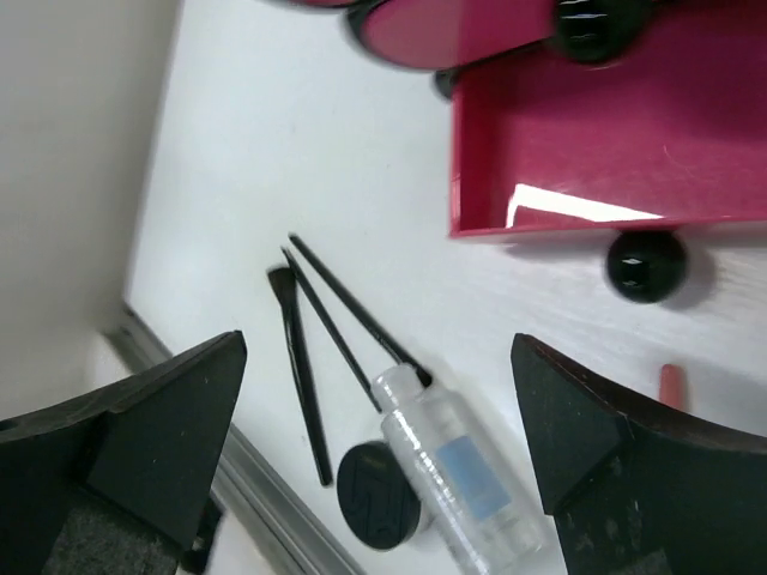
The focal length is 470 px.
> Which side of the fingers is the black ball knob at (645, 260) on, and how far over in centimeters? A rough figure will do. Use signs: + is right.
10
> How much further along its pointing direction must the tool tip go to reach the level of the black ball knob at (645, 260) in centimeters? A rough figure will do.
4
